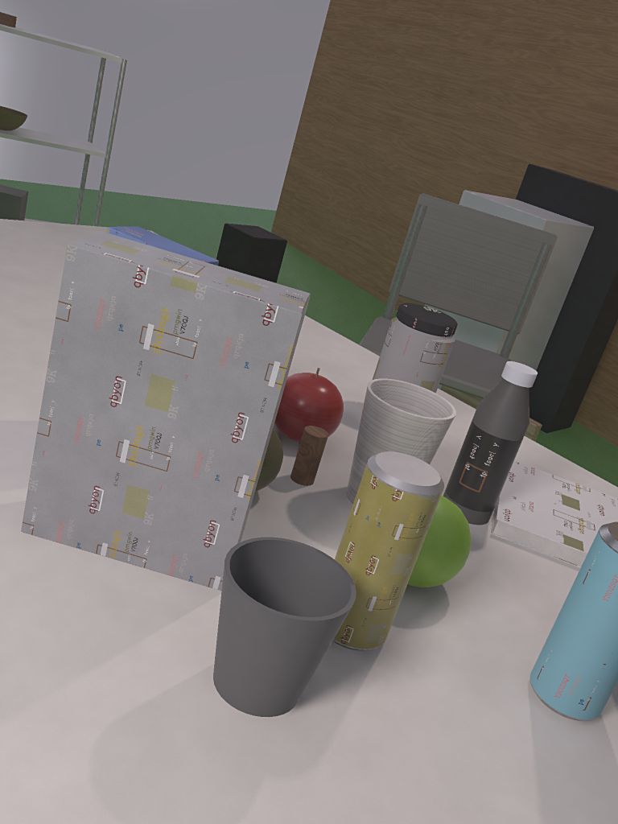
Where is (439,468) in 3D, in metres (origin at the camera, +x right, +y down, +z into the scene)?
(0.144, 0.062, 0.895)

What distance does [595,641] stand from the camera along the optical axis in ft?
1.751

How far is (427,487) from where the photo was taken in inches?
20.41

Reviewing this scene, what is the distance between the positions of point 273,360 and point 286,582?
0.464 feet

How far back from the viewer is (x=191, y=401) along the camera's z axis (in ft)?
1.751

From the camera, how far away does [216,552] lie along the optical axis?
0.573 metres

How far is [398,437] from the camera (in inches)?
28.07

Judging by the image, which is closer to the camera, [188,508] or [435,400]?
[188,508]

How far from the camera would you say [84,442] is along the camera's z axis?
0.552 metres

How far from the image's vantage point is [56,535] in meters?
0.581

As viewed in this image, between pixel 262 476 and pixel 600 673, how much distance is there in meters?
0.305

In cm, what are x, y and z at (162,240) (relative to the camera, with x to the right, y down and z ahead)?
(-12.3, -14.4, 68.2)

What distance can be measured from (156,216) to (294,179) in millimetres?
999

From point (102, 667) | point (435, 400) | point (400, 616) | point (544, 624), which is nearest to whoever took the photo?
point (102, 667)

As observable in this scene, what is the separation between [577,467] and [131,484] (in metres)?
0.648

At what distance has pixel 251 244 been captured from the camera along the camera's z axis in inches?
135.24

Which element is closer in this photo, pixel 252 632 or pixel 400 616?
pixel 252 632
